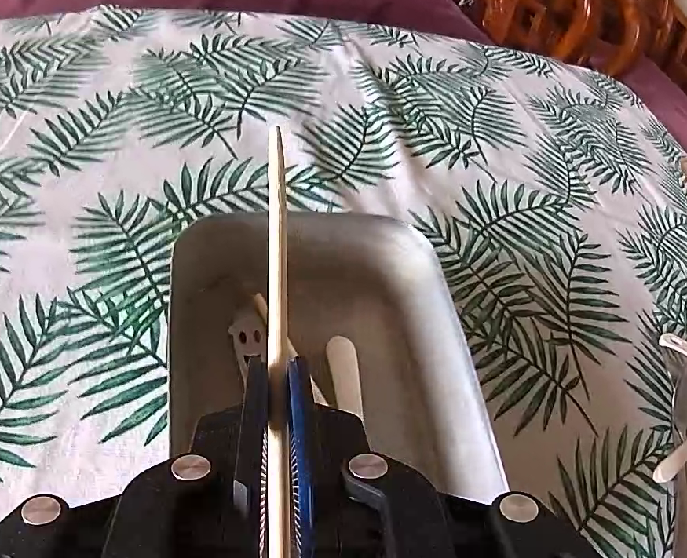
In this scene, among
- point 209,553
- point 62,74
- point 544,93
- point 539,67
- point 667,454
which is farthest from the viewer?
point 539,67

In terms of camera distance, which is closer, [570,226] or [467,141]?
[570,226]

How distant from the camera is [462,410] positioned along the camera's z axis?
0.196 meters

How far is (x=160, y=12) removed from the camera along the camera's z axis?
1.455ft

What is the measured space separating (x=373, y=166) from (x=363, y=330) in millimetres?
145

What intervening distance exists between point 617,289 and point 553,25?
62.9cm

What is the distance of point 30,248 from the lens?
0.237 meters

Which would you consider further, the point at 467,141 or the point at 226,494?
the point at 467,141

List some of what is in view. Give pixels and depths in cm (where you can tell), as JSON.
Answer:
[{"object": "metal tray", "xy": [397, 244], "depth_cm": 23.8}, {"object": "pale chopstick", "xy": [276, 229]}]

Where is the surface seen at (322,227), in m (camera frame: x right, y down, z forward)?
(-0.010, -0.025, 0.231)

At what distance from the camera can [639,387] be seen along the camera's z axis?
27.5 cm

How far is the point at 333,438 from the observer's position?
93mm

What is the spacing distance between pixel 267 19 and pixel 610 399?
0.488 meters

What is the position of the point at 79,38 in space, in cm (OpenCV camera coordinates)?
(-26.1, -24.4, 39.2)

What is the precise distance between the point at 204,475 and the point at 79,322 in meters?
0.180

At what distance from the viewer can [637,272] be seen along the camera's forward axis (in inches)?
13.61

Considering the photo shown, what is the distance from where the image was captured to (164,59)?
38.7 centimetres

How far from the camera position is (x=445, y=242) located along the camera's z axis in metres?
0.310
